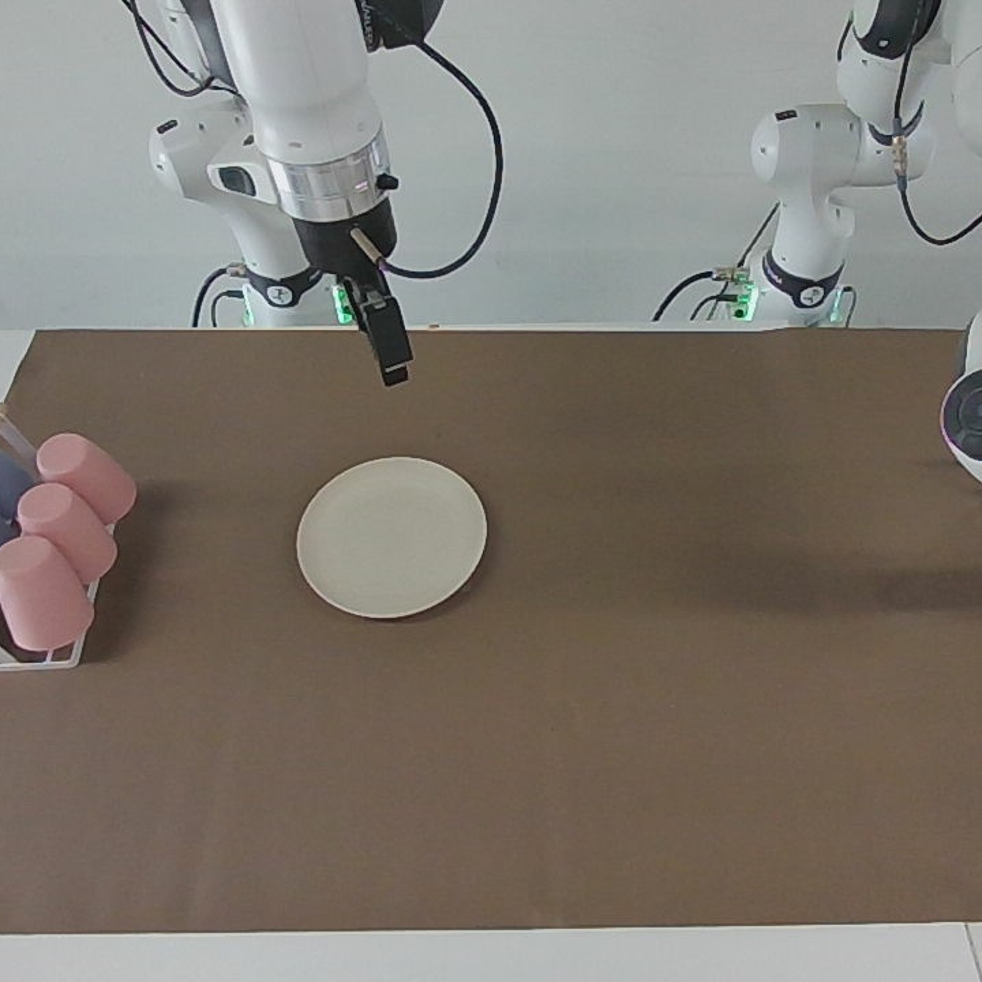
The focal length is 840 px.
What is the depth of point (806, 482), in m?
1.094
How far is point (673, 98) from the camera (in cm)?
162.1
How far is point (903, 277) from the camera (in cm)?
200.9
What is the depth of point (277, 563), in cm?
100.9
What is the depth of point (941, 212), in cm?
185.3
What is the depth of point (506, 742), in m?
0.886
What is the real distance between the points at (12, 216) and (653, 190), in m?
1.354
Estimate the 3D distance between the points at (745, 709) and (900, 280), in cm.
147.1
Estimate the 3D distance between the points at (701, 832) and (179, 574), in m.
0.659
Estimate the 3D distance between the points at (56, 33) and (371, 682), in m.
1.335
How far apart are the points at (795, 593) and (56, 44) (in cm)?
156.5
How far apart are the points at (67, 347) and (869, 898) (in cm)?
123.3
